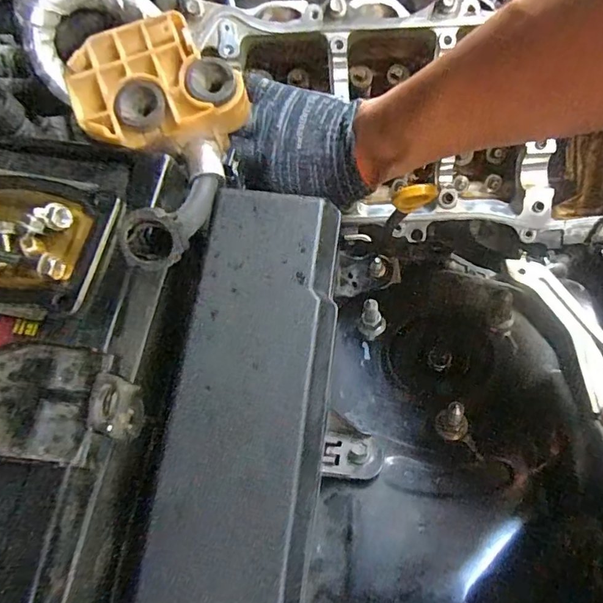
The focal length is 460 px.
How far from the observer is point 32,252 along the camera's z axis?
9.24 inches

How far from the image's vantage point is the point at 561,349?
0.303 meters

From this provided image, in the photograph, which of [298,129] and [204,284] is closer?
[204,284]

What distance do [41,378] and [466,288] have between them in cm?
28.4

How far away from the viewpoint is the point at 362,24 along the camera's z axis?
1.513 feet

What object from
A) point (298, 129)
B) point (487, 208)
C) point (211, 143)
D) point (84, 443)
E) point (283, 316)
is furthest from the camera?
point (487, 208)

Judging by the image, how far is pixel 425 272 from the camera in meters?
0.371

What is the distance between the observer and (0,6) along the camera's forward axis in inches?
21.04

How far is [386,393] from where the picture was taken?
0.312 metres

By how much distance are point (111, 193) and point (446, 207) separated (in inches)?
13.36

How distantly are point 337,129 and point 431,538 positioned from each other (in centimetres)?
32.0

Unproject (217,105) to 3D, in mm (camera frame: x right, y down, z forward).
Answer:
(-42, -102, 262)

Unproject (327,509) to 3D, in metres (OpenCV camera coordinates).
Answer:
(0.015, 0.118, 0.254)

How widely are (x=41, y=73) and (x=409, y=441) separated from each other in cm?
32.6

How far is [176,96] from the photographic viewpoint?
26.1cm

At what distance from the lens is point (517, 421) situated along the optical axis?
282mm

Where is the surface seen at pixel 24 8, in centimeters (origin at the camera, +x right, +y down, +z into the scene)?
(-15.8, -16.8, 31.0)

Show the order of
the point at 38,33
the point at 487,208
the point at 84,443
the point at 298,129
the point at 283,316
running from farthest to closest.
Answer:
the point at 487,208, the point at 298,129, the point at 38,33, the point at 283,316, the point at 84,443

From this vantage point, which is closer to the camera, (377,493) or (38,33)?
(377,493)

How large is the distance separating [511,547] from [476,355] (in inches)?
5.18

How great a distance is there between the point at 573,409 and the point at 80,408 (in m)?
0.279

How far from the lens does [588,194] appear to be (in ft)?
1.669
